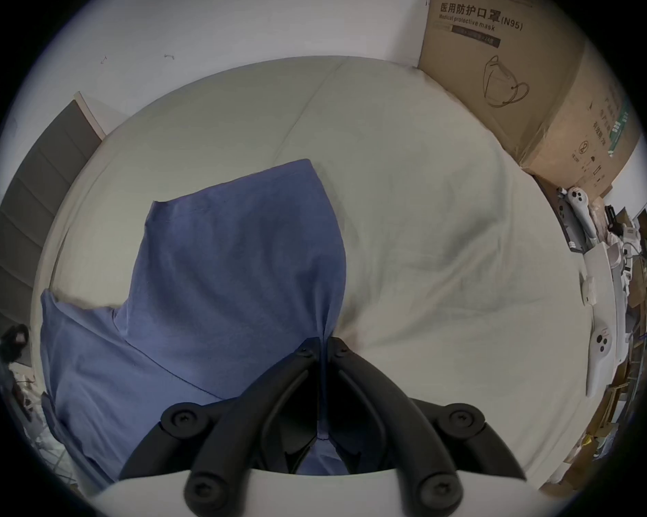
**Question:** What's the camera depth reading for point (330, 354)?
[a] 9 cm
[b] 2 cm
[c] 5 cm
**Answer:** [a] 9 cm

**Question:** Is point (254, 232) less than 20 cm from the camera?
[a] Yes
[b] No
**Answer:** [a] Yes

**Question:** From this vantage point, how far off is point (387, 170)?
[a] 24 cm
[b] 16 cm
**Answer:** [b] 16 cm

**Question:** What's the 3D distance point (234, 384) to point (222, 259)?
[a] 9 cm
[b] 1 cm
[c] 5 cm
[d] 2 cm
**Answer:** [a] 9 cm

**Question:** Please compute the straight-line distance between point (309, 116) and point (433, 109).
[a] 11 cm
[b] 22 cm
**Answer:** [b] 22 cm

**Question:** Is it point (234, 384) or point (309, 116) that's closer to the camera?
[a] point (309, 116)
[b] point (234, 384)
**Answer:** [b] point (234, 384)

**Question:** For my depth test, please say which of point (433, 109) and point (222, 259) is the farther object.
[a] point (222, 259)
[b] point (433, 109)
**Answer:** [b] point (433, 109)

